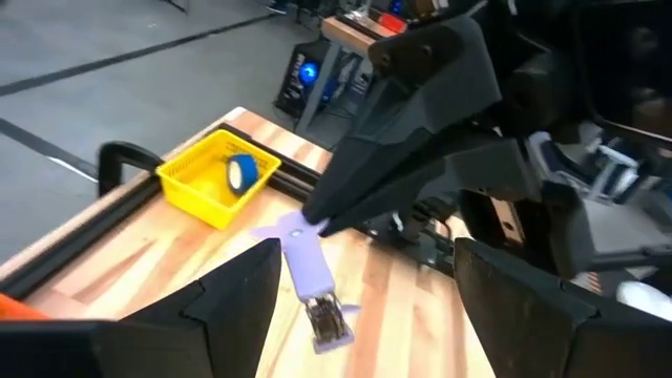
If detections are sorted by top-left-origin y in descending order, which comes first, the blue tape roll or the lavender stapler remover? the lavender stapler remover
Suppose the blue tape roll stays put and the gripper edges right from the camera's view. Does the gap between them shrink? no
Comparing closeness to the camera, which of these claims is a mistake: the blue tape roll is nearer or the lavender stapler remover is nearer? the blue tape roll is nearer
